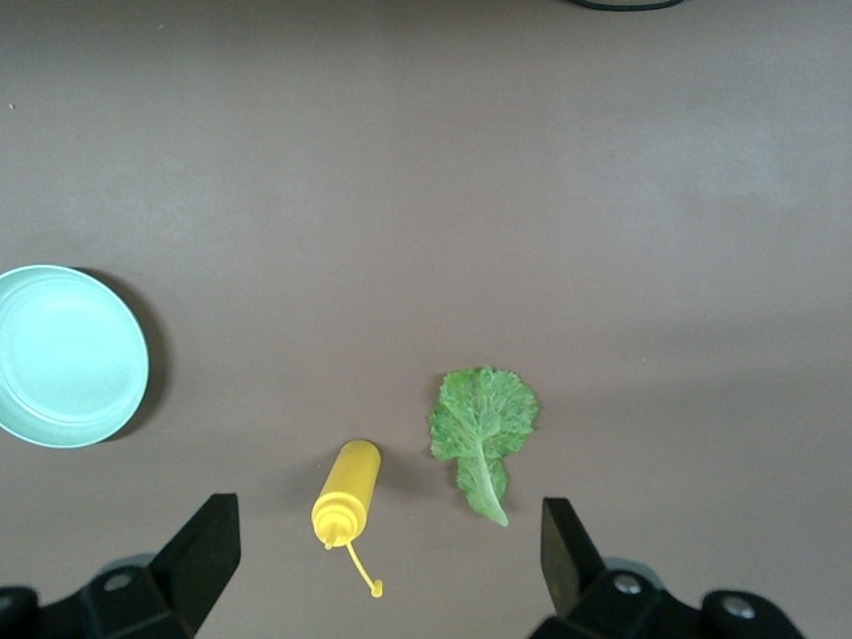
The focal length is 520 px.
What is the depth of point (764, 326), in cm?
55.2
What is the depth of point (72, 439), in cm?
55.9
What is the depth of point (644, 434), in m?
0.57
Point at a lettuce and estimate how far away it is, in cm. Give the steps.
Location: (483, 424)
Edges: (462, 491), (496, 369)
Span in pixels = √((496 - 462)² + (491 - 369)²) = 127 px
Actual span ≈ 14.0 cm
Depth = focal length · actual span / span in pixels = 520 · 14.0 / 127 = 57.3 cm
